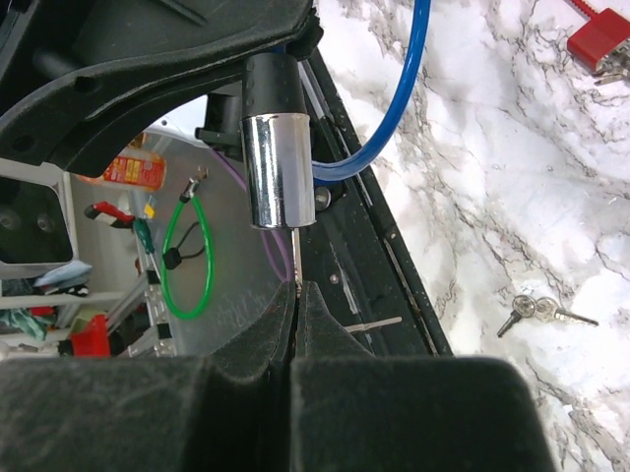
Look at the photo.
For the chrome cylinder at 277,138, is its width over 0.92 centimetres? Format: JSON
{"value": true}
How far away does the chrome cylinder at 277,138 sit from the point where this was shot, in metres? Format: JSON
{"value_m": 0.129}
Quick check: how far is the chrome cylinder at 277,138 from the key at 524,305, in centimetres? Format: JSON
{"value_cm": 28.7}
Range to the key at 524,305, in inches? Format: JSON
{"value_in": 12.8}
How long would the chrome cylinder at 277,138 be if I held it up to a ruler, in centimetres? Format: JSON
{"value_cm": 3.8}
